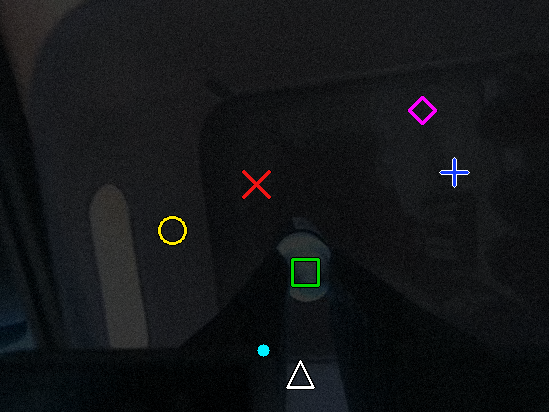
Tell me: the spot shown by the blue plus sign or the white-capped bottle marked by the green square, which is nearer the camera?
The white-capped bottle marked by the green square.

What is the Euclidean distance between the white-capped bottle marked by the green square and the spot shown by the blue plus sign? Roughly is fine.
83 mm.

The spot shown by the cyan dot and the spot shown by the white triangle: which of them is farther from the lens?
The spot shown by the white triangle.

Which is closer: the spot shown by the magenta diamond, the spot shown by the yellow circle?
The spot shown by the magenta diamond.

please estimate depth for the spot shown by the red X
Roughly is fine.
161 mm.

